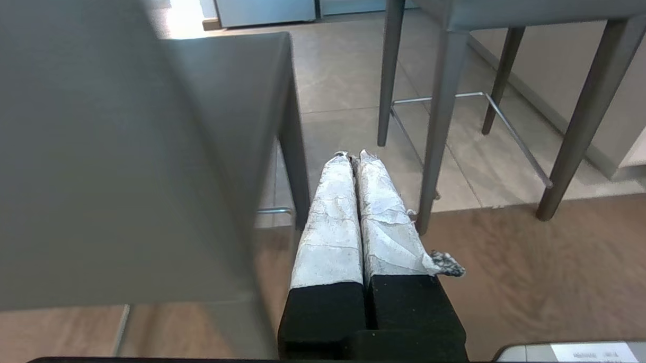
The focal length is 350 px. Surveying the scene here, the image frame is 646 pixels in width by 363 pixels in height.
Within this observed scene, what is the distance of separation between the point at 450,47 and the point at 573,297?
643 mm

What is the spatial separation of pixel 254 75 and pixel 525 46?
1.30 m

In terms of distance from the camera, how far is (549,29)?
118.1cm

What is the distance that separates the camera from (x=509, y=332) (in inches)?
29.17

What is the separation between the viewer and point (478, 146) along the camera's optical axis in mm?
1227

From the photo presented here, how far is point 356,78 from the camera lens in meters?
1.66

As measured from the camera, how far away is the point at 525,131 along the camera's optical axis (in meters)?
1.27

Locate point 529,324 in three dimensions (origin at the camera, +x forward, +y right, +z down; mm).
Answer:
(750, 454, 315)

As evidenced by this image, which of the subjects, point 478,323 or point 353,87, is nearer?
point 478,323

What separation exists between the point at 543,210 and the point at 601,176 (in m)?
0.32

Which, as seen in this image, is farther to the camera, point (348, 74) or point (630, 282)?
point (348, 74)

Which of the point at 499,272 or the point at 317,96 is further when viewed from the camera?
the point at 317,96

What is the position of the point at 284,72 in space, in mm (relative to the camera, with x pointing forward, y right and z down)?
(444, -50, -141)

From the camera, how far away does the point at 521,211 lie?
989mm

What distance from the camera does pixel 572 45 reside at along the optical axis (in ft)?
3.56

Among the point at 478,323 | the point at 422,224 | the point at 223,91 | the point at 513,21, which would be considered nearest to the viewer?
the point at 223,91

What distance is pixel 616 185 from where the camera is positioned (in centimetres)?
104.2

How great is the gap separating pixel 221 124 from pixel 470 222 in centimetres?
83.0

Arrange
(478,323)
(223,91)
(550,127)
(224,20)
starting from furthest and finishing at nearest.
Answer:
(224,20) > (550,127) > (478,323) > (223,91)

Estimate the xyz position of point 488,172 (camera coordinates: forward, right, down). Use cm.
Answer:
(112.0, 53.7, -3.0)

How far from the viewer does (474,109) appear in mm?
1406

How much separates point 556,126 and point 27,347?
1707 millimetres

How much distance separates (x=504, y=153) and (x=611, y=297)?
54.3cm
